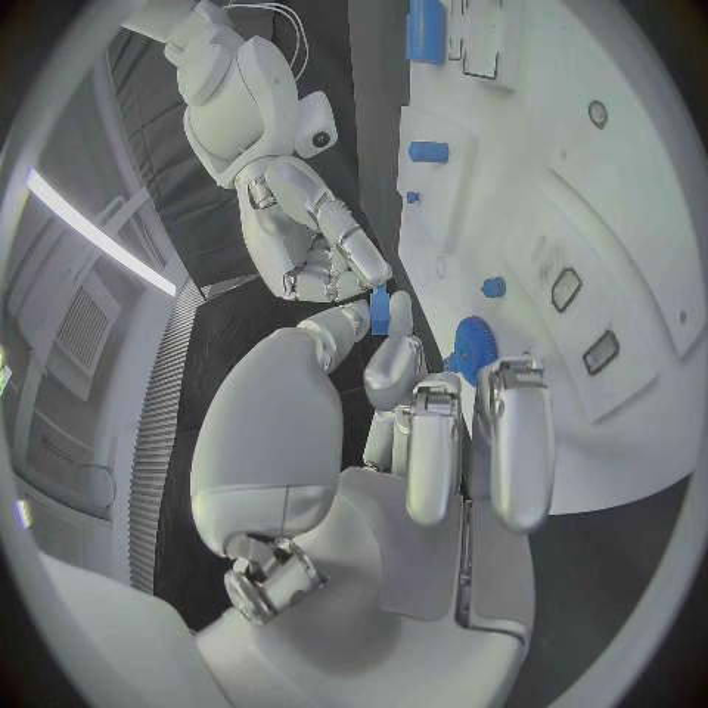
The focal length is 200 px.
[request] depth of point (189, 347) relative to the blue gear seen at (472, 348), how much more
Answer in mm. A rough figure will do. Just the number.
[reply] 880
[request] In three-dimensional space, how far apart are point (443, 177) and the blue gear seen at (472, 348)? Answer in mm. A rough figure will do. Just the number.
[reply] 149
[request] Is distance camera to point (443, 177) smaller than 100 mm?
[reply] no
